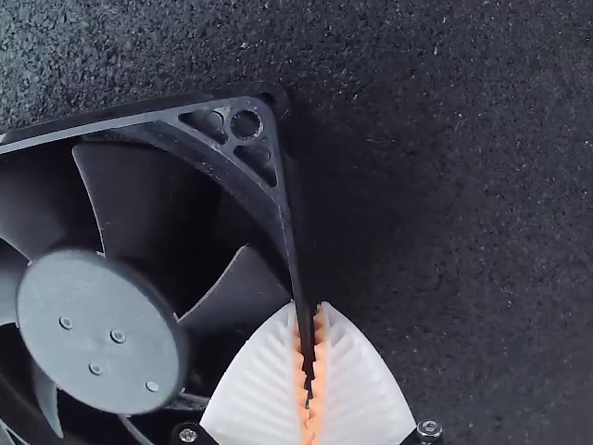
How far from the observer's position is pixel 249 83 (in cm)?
10.8

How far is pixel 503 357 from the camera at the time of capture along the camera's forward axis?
0.135 meters

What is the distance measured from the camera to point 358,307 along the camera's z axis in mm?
130

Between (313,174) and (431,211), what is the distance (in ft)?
0.097

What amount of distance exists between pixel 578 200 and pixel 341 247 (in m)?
0.065

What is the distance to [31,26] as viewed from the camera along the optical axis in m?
0.103

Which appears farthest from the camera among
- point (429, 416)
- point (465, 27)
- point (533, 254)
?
point (429, 416)

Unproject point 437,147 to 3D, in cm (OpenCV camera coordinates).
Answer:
(3.1, -2.0, 11.3)

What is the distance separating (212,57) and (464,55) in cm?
5.7

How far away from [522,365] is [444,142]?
0.240ft

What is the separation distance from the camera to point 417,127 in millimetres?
112

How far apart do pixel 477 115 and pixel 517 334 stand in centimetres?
6.4

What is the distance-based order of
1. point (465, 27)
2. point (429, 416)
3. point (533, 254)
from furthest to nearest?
point (429, 416)
point (533, 254)
point (465, 27)

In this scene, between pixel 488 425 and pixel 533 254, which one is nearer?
pixel 533 254

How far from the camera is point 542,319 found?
0.426 feet

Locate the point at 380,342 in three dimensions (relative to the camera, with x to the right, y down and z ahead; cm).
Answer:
(2.1, 2.9, 13.4)

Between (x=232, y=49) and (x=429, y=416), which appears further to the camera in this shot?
(x=429, y=416)

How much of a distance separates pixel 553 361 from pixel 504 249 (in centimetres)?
4.6

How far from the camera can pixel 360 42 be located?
0.105 meters

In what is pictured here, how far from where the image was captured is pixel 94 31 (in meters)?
0.105

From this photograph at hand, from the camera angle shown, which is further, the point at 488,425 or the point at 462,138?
the point at 488,425

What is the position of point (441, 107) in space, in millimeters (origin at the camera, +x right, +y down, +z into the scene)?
(31, -29, 109)

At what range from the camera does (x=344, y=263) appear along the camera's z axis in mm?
126
